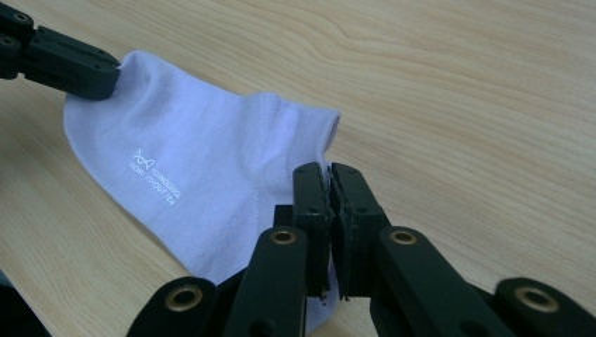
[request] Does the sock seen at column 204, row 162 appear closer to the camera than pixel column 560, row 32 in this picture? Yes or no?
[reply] Yes
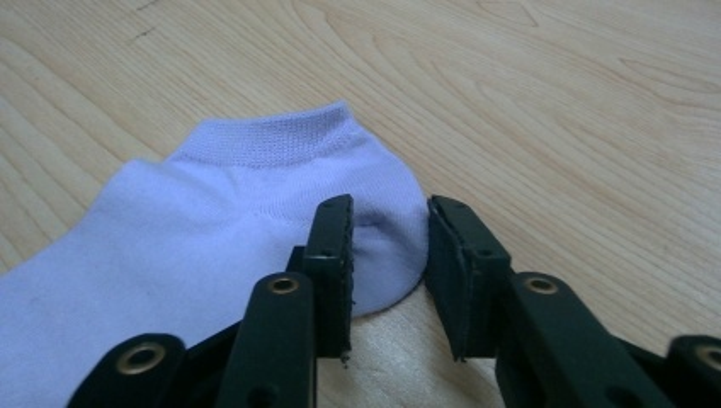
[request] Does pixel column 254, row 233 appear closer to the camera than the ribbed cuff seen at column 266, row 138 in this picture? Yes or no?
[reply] Yes
